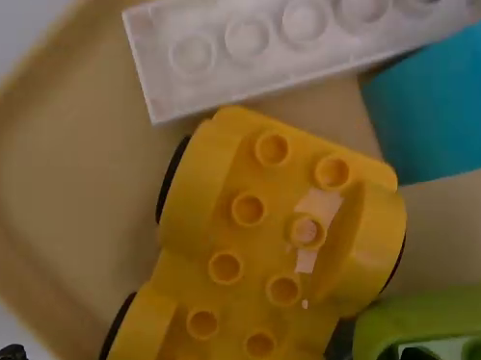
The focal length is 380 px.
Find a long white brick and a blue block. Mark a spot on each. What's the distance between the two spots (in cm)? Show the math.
Long white brick: pixel (307, 39), depth ≈ 10.5 cm
Blue block: pixel (439, 107), depth ≈ 9.5 cm
Gap in the image plane ≈ 3.8 cm
Depth gap = 10.5 - 9.5 = 1.0 cm
Total distance = √(gap in the image plane² + depth gap²) = √(3.8² + 1.0²) = 3.9 cm
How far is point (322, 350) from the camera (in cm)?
10.0
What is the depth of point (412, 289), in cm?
12.0
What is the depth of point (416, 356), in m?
0.086
